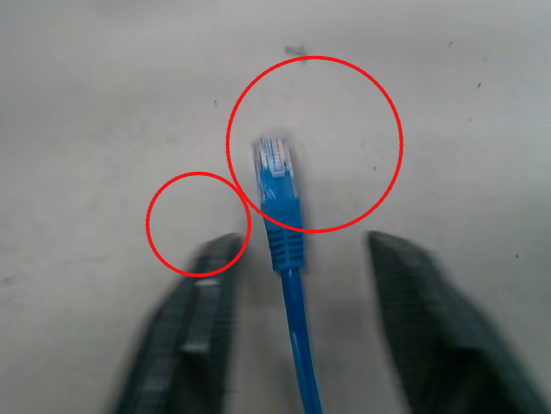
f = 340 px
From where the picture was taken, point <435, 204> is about 10.8 centimetres away.
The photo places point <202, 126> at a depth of 11.0 centimetres.
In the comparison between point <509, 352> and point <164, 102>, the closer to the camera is point <509, 352>.
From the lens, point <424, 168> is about 11.1 centimetres away.
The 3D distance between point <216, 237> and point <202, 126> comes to 3.7 centimetres.
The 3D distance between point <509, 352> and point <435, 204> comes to 5.5 centimetres.
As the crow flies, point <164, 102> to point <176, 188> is 3.0 centimetres.
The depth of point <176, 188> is 10.3 centimetres.
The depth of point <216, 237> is 10.1 centimetres.
